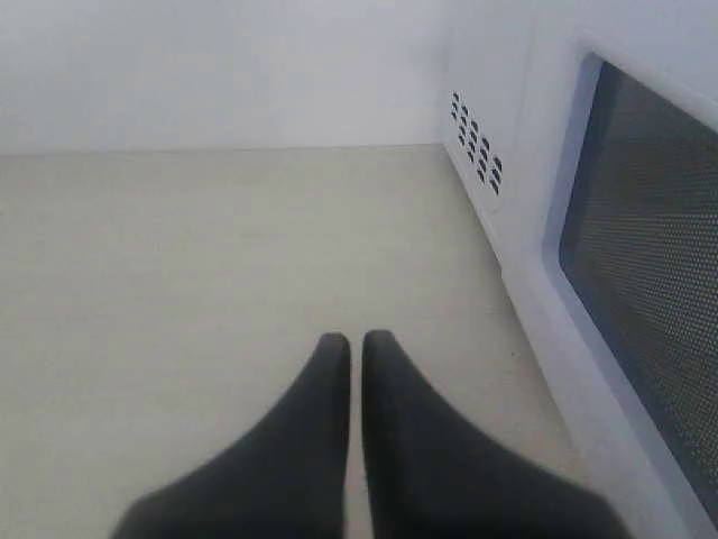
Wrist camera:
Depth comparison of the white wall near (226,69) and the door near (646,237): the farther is the white wall.
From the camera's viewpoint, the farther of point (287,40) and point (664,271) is point (287,40).
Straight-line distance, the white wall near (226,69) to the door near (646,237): 47.0 centimeters.
